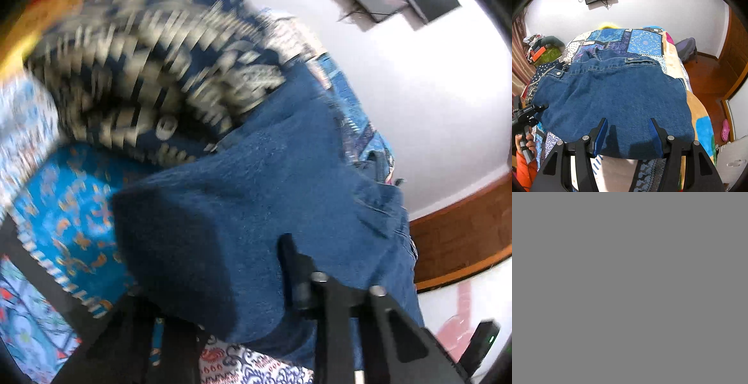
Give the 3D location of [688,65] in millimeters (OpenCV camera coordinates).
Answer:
(879, -462, 1041)

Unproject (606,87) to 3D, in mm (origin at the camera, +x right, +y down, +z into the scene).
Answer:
(-44, -23, 194)

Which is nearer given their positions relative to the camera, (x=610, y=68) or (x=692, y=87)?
(x=610, y=68)

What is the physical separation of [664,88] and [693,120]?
0.11 metres

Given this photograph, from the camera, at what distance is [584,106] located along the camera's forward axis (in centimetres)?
17.3

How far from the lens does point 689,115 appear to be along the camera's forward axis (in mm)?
134

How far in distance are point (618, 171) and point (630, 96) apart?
135mm

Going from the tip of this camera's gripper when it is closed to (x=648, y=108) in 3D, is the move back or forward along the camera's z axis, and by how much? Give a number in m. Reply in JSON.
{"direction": "forward", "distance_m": 0.024}

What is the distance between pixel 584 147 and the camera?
62mm

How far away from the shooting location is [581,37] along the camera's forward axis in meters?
0.48

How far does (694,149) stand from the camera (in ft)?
0.17

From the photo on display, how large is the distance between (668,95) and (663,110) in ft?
0.11

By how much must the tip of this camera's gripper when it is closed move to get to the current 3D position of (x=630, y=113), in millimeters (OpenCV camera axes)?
(6, -11, 23)

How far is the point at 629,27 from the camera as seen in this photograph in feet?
3.31

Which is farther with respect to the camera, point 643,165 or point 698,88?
point 698,88

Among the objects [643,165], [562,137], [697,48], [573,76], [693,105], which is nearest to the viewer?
[643,165]

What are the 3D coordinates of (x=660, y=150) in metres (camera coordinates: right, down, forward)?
(0.029, 0.046, 0.065)

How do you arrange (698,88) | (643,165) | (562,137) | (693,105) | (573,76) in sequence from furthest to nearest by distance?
(698,88) → (573,76) → (693,105) → (562,137) → (643,165)

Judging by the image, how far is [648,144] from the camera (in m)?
0.12

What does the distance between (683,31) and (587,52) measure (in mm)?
1455

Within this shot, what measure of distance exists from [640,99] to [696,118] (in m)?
0.15

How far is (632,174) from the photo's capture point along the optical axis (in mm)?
105

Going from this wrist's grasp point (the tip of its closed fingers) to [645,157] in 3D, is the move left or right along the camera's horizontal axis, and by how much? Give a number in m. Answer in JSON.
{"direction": "right", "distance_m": 0.026}

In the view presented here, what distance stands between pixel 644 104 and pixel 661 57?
0.37m

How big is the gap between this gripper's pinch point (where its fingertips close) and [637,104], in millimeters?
43

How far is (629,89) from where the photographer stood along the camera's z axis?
17.9 centimetres

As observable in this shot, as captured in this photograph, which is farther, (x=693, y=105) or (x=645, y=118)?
(x=693, y=105)
